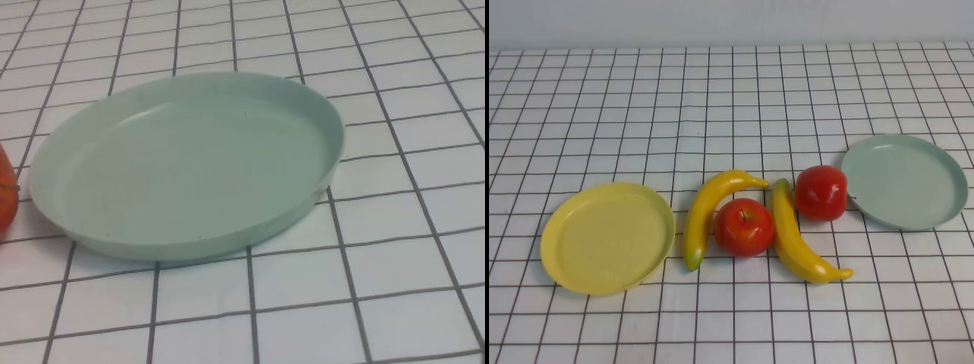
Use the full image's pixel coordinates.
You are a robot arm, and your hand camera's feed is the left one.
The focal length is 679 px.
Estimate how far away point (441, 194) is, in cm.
38.9
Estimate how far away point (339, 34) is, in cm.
55.2
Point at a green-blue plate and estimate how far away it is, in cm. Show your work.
Position in the image: (187, 162)
Endpoints: (29, 192), (343, 146)
Span in pixels = √((343 - 29)² + (192 - 146)²) = 317 px
True span ≈ 18.5 cm
Depth = focal length · true span / span in pixels = 679 · 18.5 / 317 = 39.6 cm
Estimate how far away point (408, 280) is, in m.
0.341
